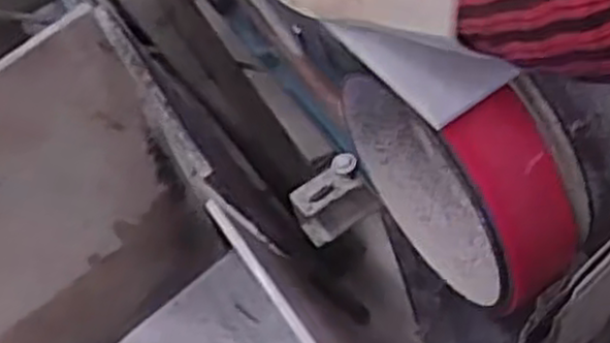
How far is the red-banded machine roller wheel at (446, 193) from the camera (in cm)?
79.0
